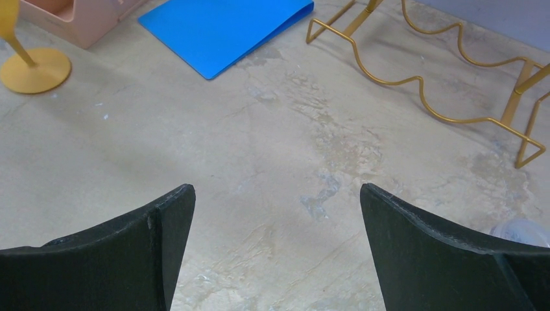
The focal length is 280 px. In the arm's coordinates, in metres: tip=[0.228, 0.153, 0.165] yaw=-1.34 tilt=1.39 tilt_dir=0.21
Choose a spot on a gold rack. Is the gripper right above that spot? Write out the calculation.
Gold rack: pixel (528, 80)
Spot straight below the gripper: (263, 248)
Error right in the picture ≈ 0.338 m
Error up in the picture ≈ 0.207 m
Picture right, in the arm's axes = (cos(yaw), sin(yaw)) = (cos(-1.34), sin(-1.34)) = (0.229, -0.973)
Picture up, in the arm's axes = (-sin(yaw), cos(yaw)) = (0.973, 0.229)
Move = error right × picture right + error up × picture up = 0.338 × (0.229, -0.973) + 0.207 × (0.973, 0.229) = (0.279, -0.281) m
Goal = tip + move = (0.228, 0.153) + (0.279, -0.281) = (0.507, -0.128) m
Distance to move = √(0.279² + (-0.281)²) = 0.396 m
Lined up (within 0.02 m)? 0.396 ≥ 0.02, so no
